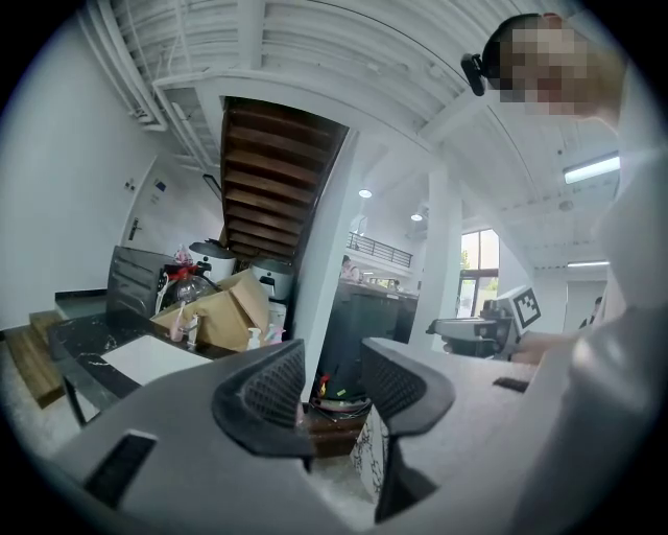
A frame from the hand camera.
Q: How far from the camera would you say the point at column 205, row 192 is?
(1) 1.21 m
(2) 1.86 m
(3) 2.86 m
A: 3
Q: the depth at the point at column 222, row 333?
(1) 0.63 m
(2) 0.31 m
A: 1
Q: For this image, determine the depth of the point at column 234, row 205.
(1) 2.08 m
(2) 0.86 m
(3) 1.34 m
(4) 3.24 m
A: 1
Q: Is the point at column 452, row 282 or is the point at column 264, row 205 the farther one from the camera?
(1) the point at column 264, row 205
(2) the point at column 452, row 282
A: 1
Q: What's the range from the camera to the point at column 217, row 211?
(1) 2.16 m
(2) 3.40 m
A: 2
Q: Tell me how far it is between the point at column 205, row 192 and the point at column 222, row 333.
(1) 3.85 m
(2) 6.61 m
(3) 1.31 m
(4) 2.25 m
A: 1
Q: Is the point at column 328, row 148 less than 2 m away from where the picture was taken?
(1) Yes
(2) No
A: 1
